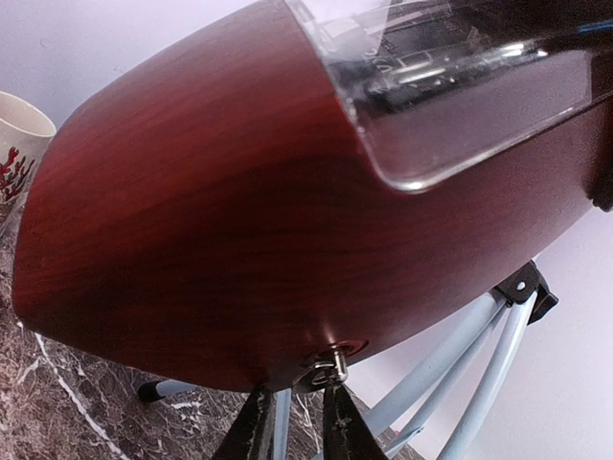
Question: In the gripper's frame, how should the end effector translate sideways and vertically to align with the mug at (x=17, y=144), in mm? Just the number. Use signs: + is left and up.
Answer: 248, 66

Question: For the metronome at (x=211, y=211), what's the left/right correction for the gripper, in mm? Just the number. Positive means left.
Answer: 10

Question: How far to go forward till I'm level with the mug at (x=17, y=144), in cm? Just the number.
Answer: 15.9

